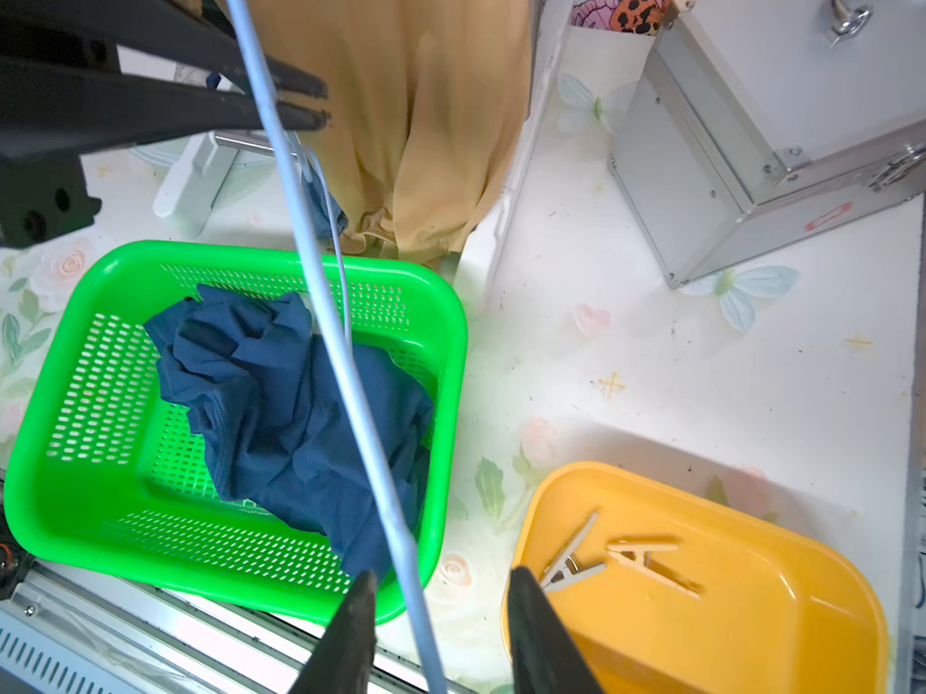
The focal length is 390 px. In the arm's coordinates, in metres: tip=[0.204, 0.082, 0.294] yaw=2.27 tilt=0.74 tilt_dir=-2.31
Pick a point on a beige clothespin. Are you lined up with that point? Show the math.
Beige clothespin: at (628, 553)
Spot straight below the gripper: (480, 504)
Gap right in the image ≈ 0.130 m
Gap up in the image ≈ -0.037 m
Image right, in the arm's axes = (cos(yaw), sin(yaw)) = (cos(2.27), sin(2.27)) = (-0.644, 0.765)
Image up, in the arm's axes = (-sin(yaw), cos(yaw)) = (-0.765, -0.644)
Move = gap right × image right + gap up × image up = 0.130 × (-0.644, 0.765) + (-0.037) × (-0.765, -0.644) = (-0.055, 0.123) m
New position = tip + move = (0.204, 0.082) + (-0.055, 0.123) = (0.149, 0.205) m
Distance to move = √((-0.055)² + 0.123²) = 0.135 m
Lined up (within 0.02 m)? 0.135 ≥ 0.02, so no
